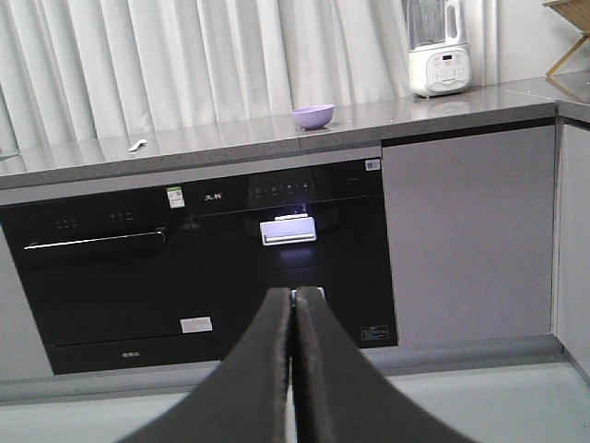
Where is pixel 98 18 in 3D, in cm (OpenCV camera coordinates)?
(-78.0, -74.9, 183.6)

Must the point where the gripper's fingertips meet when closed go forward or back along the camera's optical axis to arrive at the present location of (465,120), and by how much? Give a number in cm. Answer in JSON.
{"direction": "forward", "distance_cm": 110.1}

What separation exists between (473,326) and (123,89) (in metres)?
1.589

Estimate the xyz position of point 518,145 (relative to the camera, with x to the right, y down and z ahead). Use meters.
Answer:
(0.604, -0.165, 1.238)

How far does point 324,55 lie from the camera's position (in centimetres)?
179.2

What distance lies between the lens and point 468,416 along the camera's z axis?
4.240 feet

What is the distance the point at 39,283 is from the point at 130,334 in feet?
1.077

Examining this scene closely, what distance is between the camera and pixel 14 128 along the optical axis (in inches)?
78.80

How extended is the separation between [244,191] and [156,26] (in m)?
0.929

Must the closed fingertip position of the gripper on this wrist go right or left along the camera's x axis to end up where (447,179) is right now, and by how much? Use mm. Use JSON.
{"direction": "right", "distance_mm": 431}

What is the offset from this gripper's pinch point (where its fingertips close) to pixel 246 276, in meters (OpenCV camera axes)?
(-0.148, 0.188, 1.305)

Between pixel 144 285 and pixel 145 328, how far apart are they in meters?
0.157

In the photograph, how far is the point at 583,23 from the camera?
1.581 meters

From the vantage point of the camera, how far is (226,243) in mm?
1393

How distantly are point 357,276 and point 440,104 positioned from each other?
0.599m

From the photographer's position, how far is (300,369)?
98mm

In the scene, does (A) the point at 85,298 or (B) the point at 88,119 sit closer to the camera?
(A) the point at 85,298

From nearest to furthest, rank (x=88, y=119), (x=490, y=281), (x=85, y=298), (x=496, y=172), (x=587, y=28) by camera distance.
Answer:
(x=496, y=172) < (x=490, y=281) < (x=85, y=298) < (x=587, y=28) < (x=88, y=119)

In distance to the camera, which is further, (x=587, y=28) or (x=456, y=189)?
(x=587, y=28)

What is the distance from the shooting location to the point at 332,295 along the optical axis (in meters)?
1.431

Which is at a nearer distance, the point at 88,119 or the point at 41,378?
the point at 41,378

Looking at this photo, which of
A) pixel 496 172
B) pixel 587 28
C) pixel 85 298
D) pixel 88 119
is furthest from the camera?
pixel 88 119

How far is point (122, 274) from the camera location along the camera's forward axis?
4.738 ft

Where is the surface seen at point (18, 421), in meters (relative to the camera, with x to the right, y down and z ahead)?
(-0.934, 0.729, 1.560)

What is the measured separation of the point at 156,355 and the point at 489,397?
3.454ft

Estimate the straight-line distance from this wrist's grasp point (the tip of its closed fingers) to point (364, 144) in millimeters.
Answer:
1184

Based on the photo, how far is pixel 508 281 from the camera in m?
1.376
